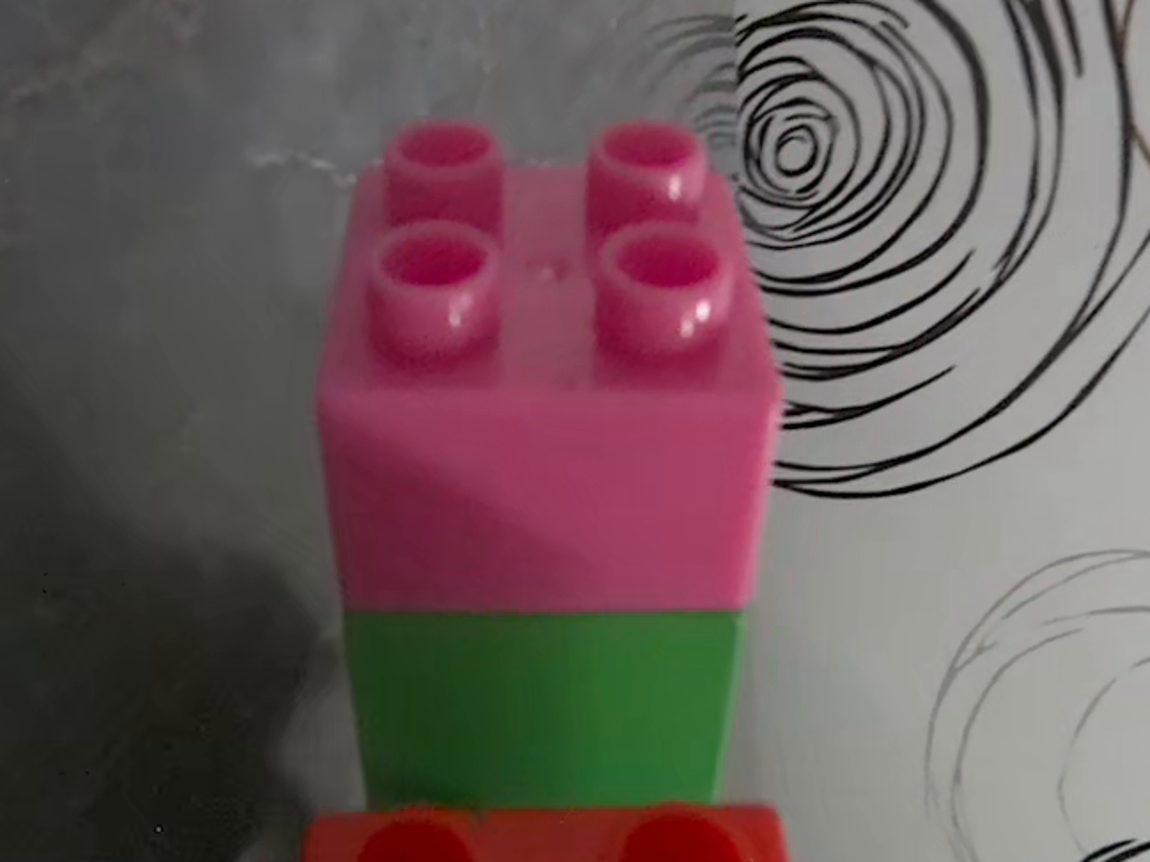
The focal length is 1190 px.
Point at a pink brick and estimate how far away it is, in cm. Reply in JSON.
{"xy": [553, 391], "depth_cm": 7.8}
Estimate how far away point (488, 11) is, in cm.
18.6
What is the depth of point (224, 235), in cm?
11.7
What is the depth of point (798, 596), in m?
0.592
